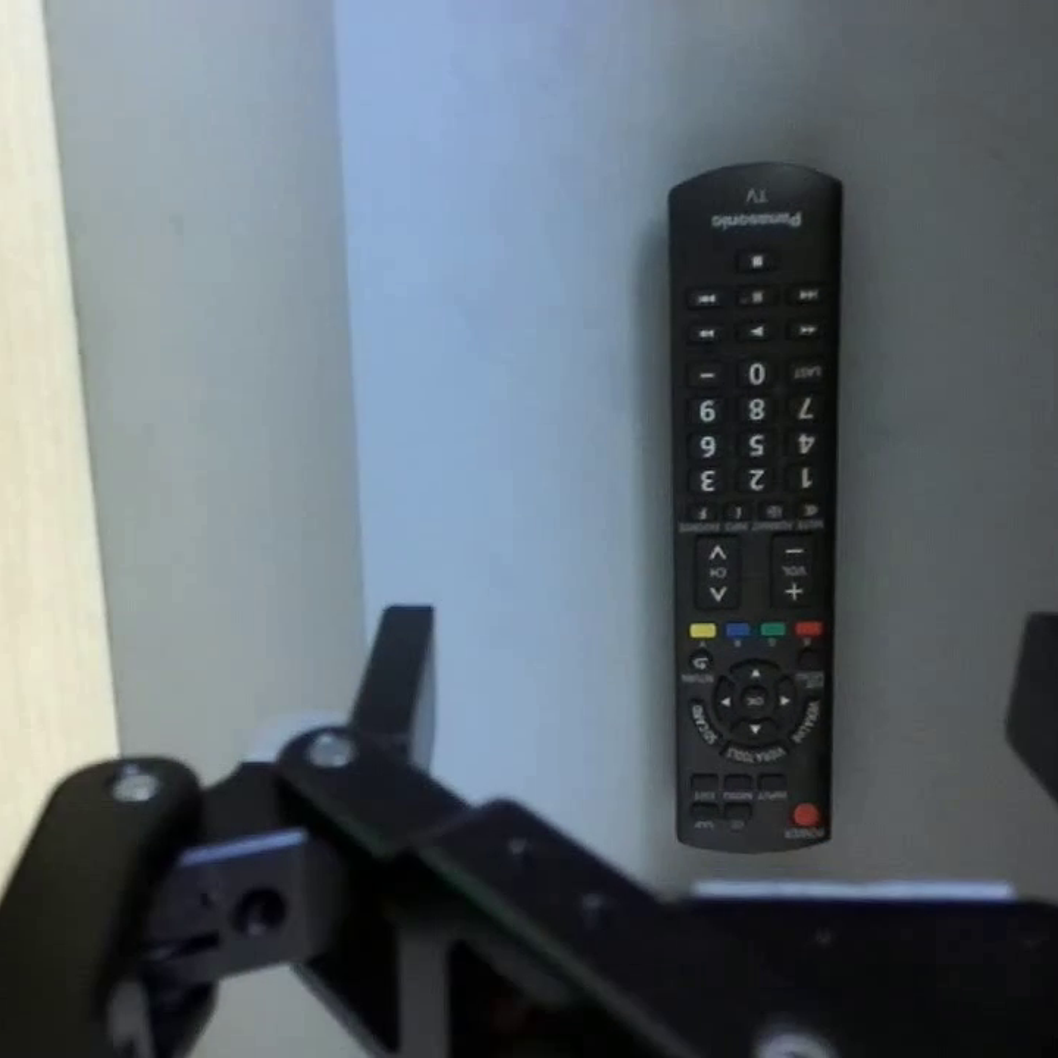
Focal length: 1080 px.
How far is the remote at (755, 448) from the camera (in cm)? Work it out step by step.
Physical size ≈ 21.7 cm
Edges: (755, 165), (755, 851)
Size in pixels = 851 - 165 = 686 px
Distance from the camera = focal length * physical size / size in pixels = 1080 * 21.7 / 686 = 34.2 cm
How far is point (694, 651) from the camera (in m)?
0.344
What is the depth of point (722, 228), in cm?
31.3
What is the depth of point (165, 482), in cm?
20.0
